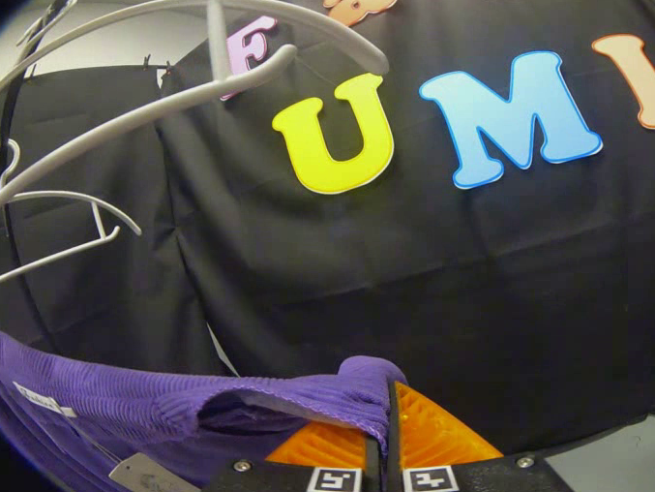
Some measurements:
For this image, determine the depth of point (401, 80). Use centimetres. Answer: 60.7 centimetres
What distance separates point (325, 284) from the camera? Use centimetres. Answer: 75.5 centimetres
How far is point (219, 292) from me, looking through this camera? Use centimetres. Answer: 92.9 centimetres
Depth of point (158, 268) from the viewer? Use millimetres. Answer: 893 millimetres
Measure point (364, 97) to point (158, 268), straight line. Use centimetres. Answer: 82.5 centimetres
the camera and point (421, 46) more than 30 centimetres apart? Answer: yes
